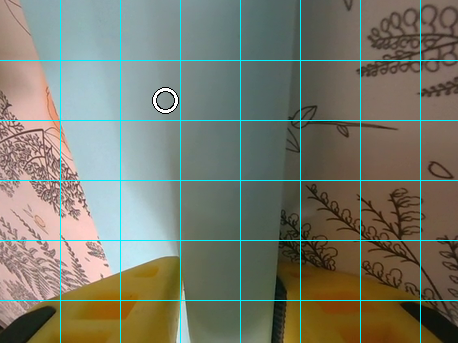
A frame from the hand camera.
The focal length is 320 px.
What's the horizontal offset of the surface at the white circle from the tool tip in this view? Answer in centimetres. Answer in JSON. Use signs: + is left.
{"left_cm": 1.5}
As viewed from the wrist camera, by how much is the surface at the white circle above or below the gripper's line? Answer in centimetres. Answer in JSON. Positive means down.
{"down_cm": -5.0}
